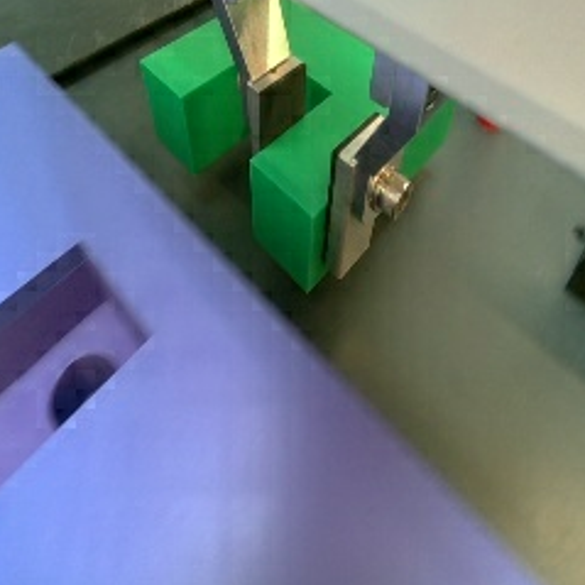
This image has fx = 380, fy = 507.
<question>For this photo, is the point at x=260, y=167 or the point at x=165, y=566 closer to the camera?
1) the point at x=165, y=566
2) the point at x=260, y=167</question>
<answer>1</answer>
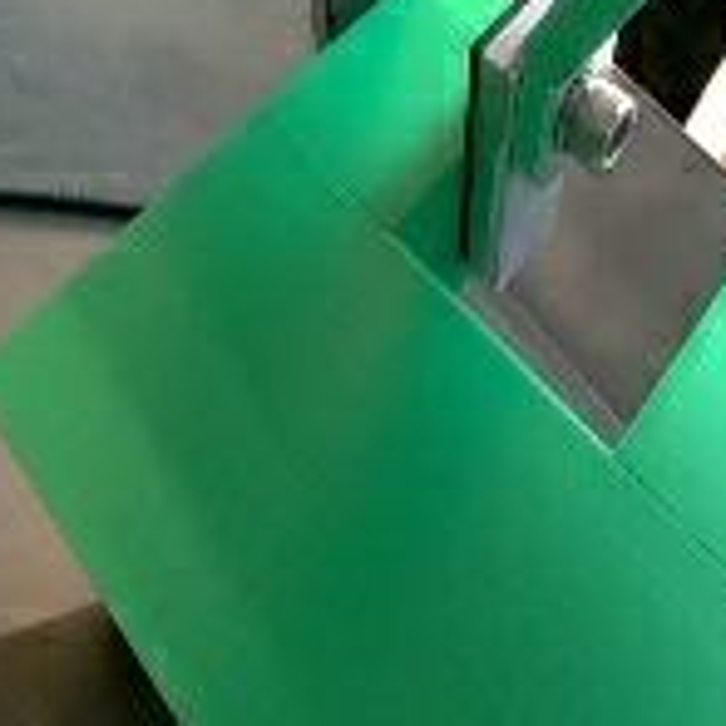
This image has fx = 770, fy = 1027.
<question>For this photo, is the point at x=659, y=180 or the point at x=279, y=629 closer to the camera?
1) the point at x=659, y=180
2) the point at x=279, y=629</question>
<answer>2</answer>
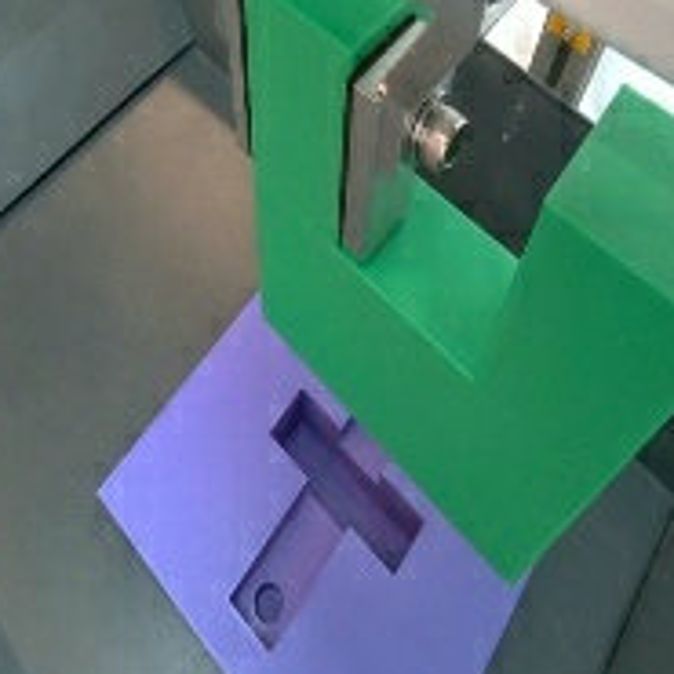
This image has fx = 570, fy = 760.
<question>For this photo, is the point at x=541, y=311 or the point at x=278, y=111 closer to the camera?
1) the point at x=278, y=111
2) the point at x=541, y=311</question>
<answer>2</answer>
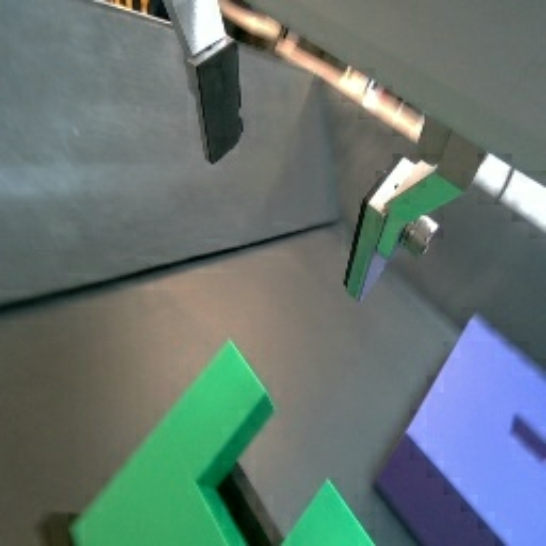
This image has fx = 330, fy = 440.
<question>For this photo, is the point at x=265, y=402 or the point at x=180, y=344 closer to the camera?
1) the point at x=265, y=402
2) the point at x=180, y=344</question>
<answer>1</answer>
